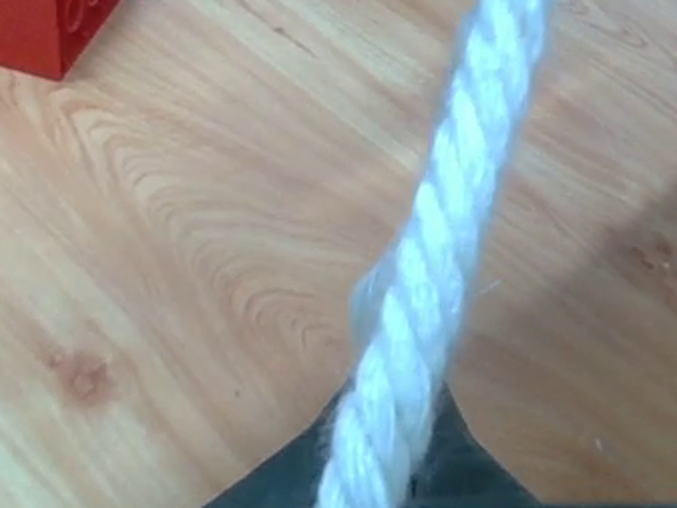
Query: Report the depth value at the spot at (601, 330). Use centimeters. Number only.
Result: 24.0
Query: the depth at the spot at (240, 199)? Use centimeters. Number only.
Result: 25.1
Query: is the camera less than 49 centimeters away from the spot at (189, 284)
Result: yes
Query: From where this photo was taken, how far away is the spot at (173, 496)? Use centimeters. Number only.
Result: 18.7
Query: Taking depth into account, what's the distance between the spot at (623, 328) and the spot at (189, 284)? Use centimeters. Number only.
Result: 12.2
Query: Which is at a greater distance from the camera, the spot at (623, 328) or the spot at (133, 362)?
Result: spot at (623, 328)
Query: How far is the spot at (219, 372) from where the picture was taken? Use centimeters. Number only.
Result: 21.1
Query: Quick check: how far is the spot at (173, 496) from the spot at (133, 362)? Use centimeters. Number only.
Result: 3.6
